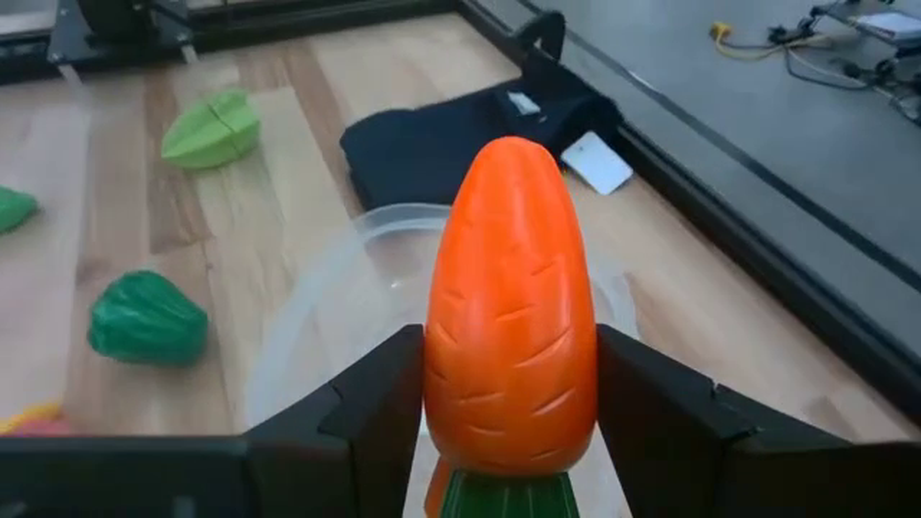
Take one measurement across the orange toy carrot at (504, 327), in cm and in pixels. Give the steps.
True size ≈ 3.7 cm
Endpoints: (425, 327), (595, 327)
Size in pixels = 595 - 425 = 170 px
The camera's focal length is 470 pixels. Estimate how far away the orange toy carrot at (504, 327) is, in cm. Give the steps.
Distance = focal length · true size / size in pixels = 470 · 3.7 / 170 = 10.2 cm
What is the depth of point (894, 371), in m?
0.26
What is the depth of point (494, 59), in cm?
50.7
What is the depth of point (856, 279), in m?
1.49
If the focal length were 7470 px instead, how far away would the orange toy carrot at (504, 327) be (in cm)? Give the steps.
Distance = focal length · true size / size in pixels = 7470 · 3.7 / 170 = 162.6 cm
